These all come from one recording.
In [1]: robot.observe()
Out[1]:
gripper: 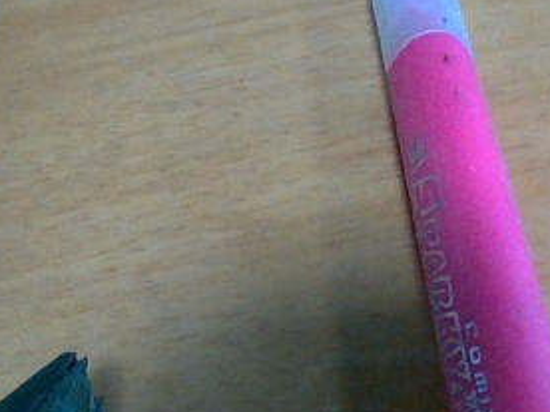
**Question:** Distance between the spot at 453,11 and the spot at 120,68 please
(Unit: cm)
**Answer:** ~6.7 cm

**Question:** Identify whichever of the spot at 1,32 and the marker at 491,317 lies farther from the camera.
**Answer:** the spot at 1,32

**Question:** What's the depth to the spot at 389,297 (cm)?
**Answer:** ~12.1 cm

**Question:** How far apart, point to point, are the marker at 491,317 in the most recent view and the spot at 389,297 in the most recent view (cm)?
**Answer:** ~2.3 cm

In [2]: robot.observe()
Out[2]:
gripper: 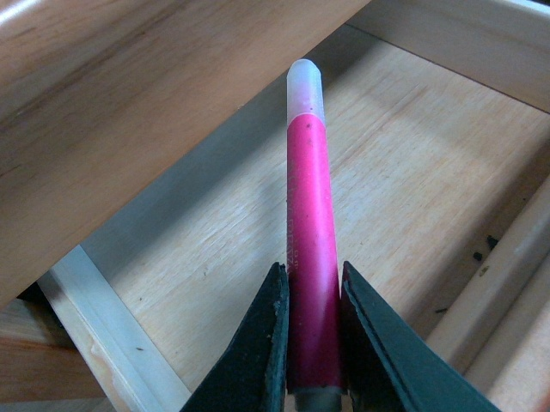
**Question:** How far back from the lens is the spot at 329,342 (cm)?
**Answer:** ~8.3 cm

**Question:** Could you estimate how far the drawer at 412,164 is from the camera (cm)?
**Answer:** ~25.7 cm

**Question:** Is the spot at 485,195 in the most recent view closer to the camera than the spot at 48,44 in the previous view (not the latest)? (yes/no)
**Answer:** no

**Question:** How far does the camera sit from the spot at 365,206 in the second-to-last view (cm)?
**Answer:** ~13.3 cm

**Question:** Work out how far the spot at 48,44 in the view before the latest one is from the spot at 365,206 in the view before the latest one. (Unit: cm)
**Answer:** ~8.1 cm

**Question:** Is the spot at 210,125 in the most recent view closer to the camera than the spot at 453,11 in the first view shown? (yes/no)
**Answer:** no

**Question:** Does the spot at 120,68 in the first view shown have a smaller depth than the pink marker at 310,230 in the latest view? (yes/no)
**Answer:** no

